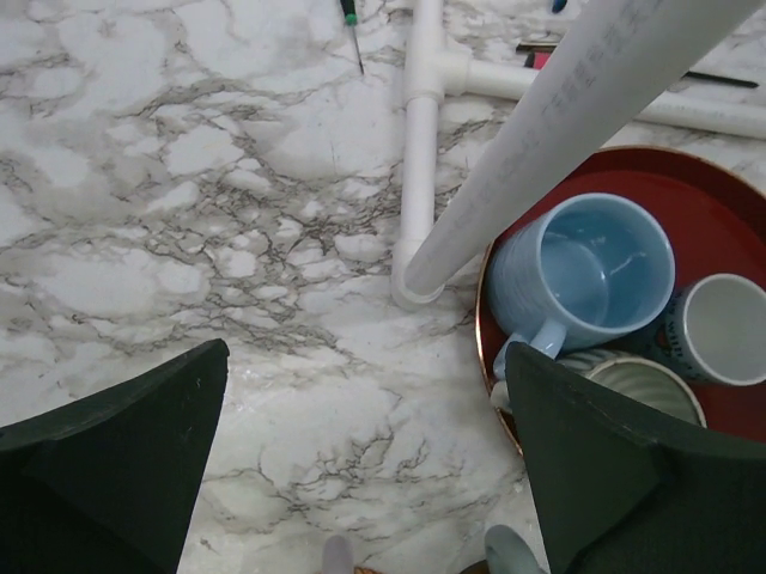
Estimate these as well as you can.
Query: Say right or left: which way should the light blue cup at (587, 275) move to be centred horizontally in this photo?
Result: Left.
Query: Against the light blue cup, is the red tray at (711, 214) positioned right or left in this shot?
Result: Right.
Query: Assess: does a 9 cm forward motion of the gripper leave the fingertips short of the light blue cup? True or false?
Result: True.
